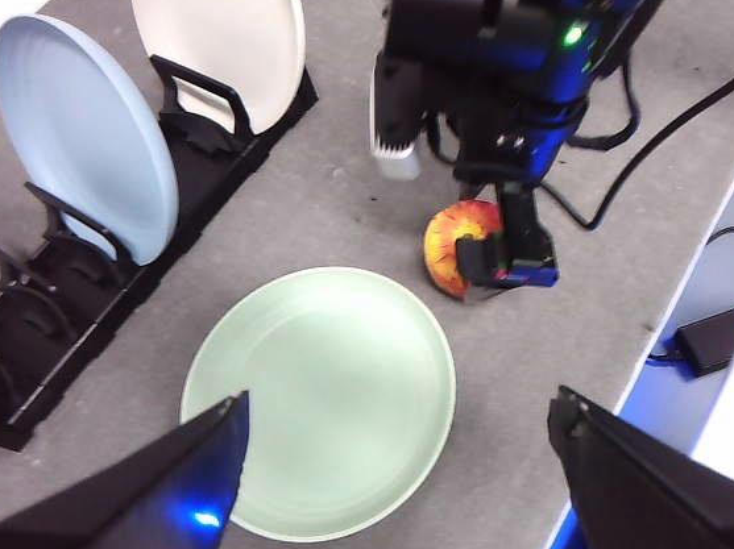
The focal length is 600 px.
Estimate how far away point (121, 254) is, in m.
0.490
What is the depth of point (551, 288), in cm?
46.5
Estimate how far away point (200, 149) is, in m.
0.565
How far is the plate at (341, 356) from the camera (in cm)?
45.6
